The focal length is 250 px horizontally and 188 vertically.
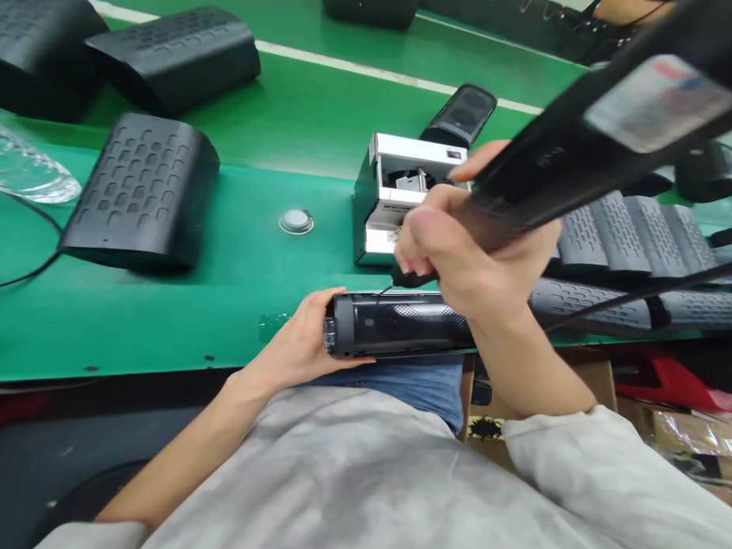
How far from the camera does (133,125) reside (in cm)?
27.7

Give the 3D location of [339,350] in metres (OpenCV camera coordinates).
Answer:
(-0.026, 0.103, 0.256)

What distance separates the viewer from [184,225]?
1.024ft

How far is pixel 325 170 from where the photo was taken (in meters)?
0.451

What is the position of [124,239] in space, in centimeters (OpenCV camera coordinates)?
(-23.3, -4.5, 24.7)

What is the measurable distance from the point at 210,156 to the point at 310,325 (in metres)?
0.327

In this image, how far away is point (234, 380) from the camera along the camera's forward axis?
10.93 inches

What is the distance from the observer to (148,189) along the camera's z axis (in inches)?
10.29

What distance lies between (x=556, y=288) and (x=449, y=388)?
32.3 centimetres

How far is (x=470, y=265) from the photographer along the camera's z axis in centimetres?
11.9

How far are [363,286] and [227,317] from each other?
18.6cm

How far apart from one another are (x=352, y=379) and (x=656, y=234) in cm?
66.8

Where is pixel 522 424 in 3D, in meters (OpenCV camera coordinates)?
(0.169, 0.214, 0.264)

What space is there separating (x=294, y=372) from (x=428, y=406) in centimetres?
33.6

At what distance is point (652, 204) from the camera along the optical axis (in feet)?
1.537

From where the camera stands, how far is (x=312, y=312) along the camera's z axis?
0.920 feet

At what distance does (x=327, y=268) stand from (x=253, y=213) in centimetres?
15.8

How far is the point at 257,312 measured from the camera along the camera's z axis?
0.333 meters
